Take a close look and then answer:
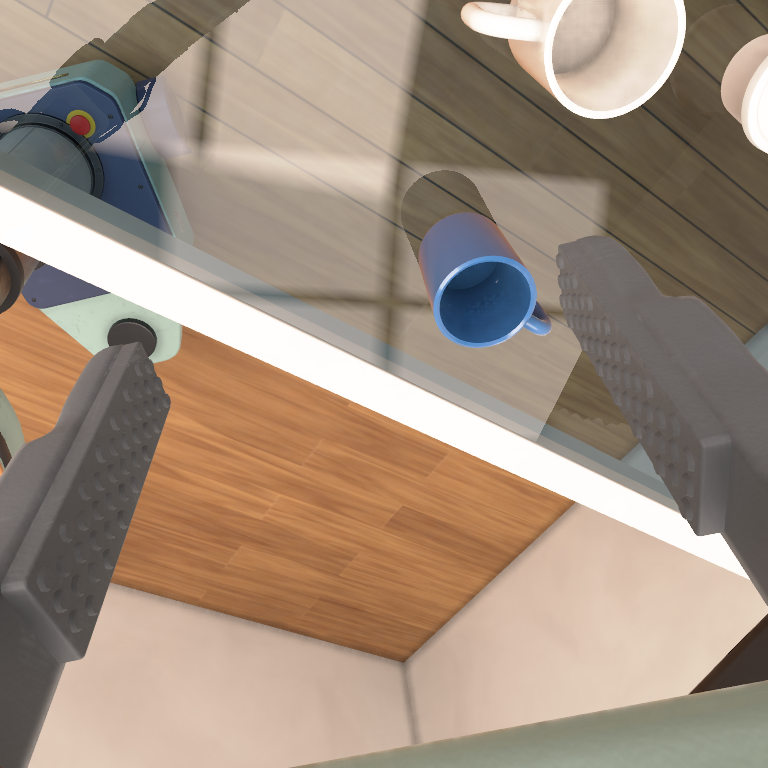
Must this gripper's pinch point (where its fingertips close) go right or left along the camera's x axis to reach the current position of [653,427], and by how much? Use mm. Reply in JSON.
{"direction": "right", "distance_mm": 43}

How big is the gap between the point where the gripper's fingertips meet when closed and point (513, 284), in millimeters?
374

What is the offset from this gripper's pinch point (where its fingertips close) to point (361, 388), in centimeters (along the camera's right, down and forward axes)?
(-1.3, 1.5, 44.8)

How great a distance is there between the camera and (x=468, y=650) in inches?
96.34

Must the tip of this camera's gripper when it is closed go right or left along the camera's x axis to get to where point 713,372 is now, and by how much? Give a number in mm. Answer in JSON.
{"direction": "right", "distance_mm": 47}

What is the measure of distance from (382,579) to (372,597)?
4.07 inches

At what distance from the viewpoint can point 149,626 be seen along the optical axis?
2.219 metres

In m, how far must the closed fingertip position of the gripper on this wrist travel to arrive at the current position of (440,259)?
0.338

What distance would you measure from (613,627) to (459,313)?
5.752ft

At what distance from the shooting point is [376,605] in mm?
2500

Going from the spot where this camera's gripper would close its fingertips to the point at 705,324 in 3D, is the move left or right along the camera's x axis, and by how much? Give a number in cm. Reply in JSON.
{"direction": "right", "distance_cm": 5.0}

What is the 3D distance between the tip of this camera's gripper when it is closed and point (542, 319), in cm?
38.6

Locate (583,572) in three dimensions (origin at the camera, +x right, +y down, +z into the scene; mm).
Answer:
(625, 590, 2142)

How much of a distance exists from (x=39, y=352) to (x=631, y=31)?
166.4 cm

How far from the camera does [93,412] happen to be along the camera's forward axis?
113 millimetres

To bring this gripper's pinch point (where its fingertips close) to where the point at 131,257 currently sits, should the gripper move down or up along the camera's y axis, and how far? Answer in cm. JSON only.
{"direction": "up", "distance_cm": 7.9}

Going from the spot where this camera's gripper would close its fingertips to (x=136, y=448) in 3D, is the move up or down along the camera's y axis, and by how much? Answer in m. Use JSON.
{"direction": "down", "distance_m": 0.022}

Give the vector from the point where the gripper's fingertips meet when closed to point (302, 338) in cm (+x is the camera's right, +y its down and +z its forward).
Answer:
(-5.9, -2.5, 41.1)

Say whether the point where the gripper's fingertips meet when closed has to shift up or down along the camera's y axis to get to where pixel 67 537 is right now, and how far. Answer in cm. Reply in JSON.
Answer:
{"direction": "down", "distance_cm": 3.2}

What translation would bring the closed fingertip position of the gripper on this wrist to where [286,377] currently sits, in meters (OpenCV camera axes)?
(-0.259, -0.007, 1.720)
